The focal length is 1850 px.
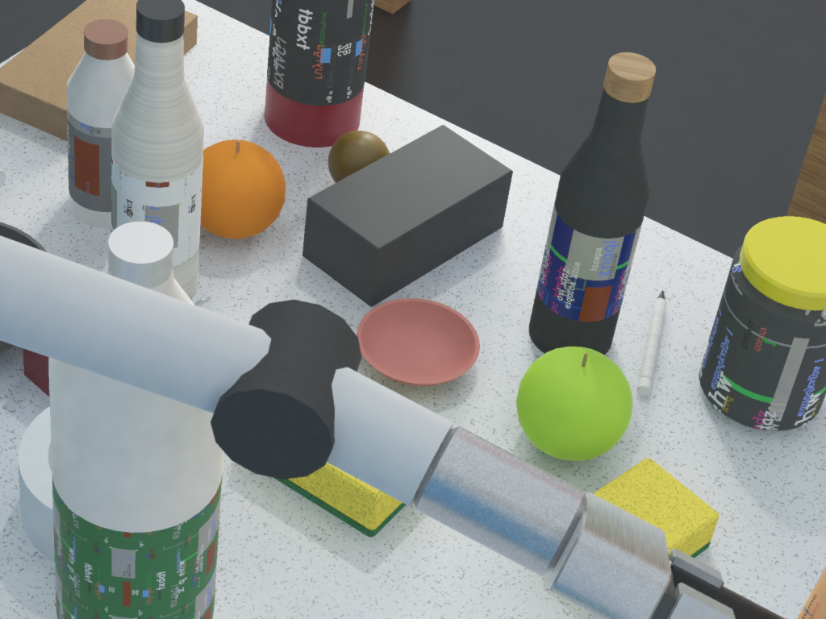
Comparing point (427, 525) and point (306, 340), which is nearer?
point (306, 340)

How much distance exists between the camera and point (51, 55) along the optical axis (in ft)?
4.716

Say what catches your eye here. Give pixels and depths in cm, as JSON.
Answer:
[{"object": "jar", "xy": [771, 328], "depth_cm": 119.6}, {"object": "bowl", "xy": [418, 342], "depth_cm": 128.2}]

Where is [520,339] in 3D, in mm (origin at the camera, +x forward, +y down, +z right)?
(1301, 21, 76)

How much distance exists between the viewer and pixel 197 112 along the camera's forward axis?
3.946ft

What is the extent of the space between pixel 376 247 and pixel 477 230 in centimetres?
11.7

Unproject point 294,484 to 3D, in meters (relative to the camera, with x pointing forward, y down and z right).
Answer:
(1.171, 0.111, -0.075)

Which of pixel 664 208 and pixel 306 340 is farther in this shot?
pixel 664 208

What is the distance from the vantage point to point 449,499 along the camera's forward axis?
77.2cm

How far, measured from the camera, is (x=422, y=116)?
148.1 cm

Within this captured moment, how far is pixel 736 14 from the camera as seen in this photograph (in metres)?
3.226

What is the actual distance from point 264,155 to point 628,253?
0.275 meters

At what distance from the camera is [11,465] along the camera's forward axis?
1164 millimetres

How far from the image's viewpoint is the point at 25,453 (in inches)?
43.66

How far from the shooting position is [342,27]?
1.365m

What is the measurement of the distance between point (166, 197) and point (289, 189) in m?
0.194

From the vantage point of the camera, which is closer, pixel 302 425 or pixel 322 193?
pixel 302 425

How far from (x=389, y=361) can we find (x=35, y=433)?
0.851 ft
